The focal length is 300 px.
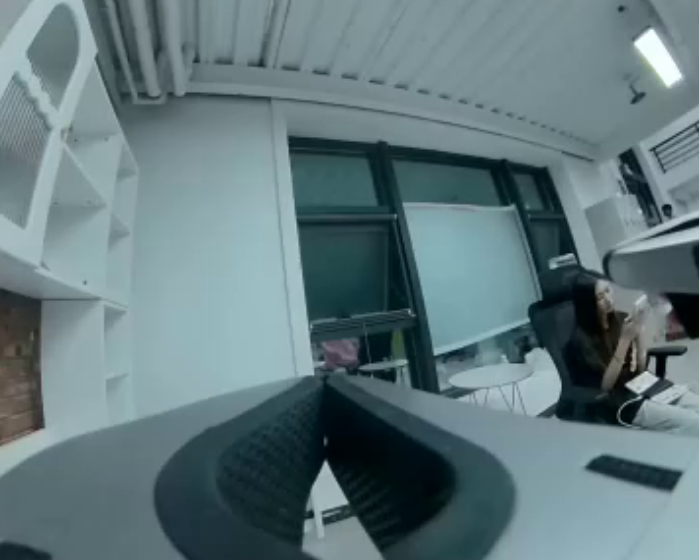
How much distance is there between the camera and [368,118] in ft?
6.713

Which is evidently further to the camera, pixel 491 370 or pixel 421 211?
pixel 421 211

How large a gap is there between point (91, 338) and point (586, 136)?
17.297 ft

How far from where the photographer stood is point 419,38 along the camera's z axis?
1.597m

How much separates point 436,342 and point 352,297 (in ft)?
2.424

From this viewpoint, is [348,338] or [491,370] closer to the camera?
[491,370]

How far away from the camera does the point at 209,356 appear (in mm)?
1354

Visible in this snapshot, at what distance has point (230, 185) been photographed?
1.550 m

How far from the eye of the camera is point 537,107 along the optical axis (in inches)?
99.48

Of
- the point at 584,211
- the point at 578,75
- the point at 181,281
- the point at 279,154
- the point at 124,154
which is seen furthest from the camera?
the point at 584,211

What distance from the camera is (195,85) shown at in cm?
144.8

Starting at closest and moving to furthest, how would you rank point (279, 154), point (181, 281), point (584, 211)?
point (181, 281), point (279, 154), point (584, 211)

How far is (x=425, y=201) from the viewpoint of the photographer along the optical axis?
8.371ft

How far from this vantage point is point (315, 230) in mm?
2107

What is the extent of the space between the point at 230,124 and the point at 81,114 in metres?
1.059

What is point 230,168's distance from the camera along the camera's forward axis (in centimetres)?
156.5

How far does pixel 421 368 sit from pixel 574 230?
2.824m

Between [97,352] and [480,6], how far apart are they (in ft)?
8.703

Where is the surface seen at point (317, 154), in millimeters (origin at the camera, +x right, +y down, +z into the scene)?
(-255, -1014, 2232)

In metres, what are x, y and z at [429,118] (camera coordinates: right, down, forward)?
(0.680, -1.312, 2.191)

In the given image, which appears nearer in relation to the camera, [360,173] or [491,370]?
[491,370]

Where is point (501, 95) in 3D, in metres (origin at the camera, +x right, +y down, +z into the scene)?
(1.472, -1.684, 2.310)

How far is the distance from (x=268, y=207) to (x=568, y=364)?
5.764 ft
